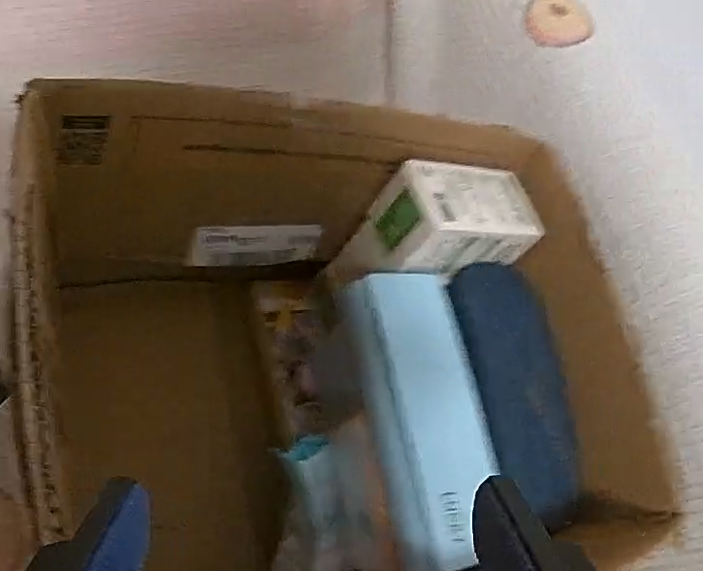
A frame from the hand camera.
Could you estimate how far the barcode label at pixel <254, 246> is from the camera (centimetres)? Round it.
36

For my depth test, please say which of the pale blue oblong carton at pixel <425, 410> and the point at <61, 61> is the farther object.
point at <61, 61>

Need depth of the dark blue hard case at pixel <517, 386> from the camera. Use centimetres. Round it.
31

Checking: how far is the point at <505, 393> from my camera right now (centimetres)? Round it.
31

Which one is closer to the lens, the point at <377, 412> or the point at <94, 277>, in this image?
point at <377, 412>

